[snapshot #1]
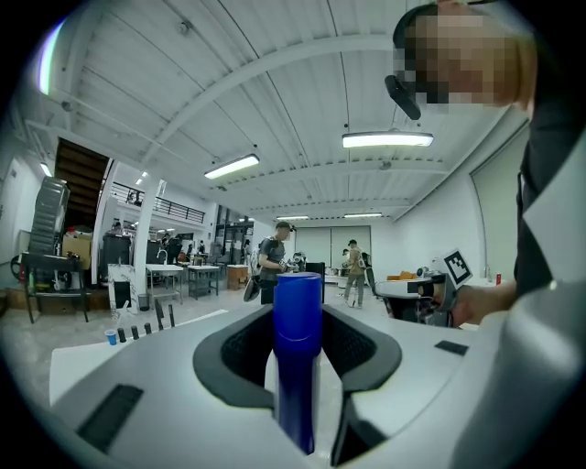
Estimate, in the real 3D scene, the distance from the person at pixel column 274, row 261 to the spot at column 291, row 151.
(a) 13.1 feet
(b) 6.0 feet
(b)
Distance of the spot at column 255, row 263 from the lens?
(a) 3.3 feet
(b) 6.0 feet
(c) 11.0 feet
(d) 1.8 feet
(b)
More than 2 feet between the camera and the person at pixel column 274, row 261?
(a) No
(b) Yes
(b)
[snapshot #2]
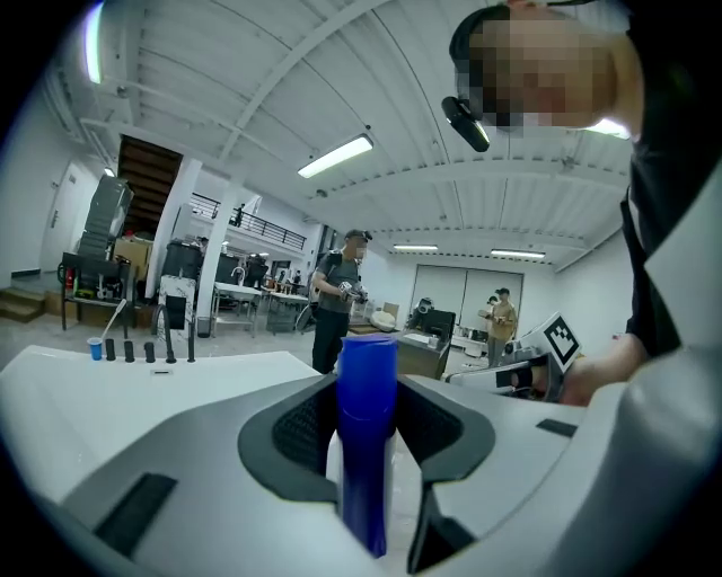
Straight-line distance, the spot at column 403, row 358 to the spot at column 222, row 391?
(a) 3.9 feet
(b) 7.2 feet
(a)
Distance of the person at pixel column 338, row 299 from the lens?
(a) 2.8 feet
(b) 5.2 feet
(b)
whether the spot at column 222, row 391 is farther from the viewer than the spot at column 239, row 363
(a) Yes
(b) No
(b)
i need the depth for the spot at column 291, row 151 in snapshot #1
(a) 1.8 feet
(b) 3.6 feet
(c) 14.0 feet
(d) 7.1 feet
(d)
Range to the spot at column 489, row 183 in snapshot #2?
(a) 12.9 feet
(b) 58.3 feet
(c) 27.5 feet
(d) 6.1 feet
(d)
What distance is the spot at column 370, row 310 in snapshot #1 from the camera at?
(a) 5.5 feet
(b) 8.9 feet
(b)
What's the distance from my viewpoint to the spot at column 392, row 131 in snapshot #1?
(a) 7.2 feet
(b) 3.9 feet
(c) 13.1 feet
(b)
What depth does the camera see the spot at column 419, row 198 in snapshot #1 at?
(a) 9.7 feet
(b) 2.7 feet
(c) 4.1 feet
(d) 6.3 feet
(a)
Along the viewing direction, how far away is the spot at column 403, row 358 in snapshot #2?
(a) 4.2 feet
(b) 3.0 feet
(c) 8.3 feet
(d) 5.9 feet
(a)
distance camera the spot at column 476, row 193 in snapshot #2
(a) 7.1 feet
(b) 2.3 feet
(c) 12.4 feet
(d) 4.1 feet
(a)
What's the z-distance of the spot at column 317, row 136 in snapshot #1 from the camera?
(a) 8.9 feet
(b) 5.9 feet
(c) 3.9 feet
(b)
